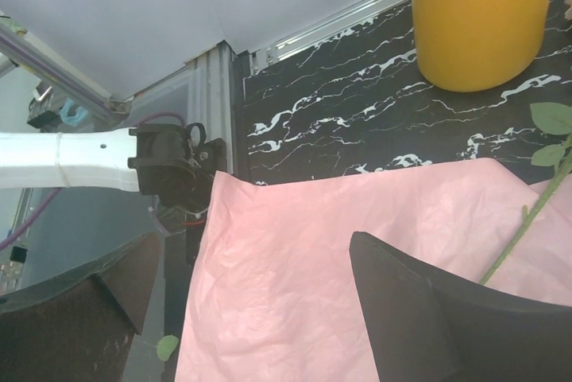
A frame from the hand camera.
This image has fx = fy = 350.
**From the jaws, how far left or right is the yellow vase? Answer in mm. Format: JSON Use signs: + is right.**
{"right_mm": 211}

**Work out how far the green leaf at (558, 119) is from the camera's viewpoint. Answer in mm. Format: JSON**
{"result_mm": 317}

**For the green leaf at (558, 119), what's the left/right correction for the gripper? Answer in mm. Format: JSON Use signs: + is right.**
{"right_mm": 283}

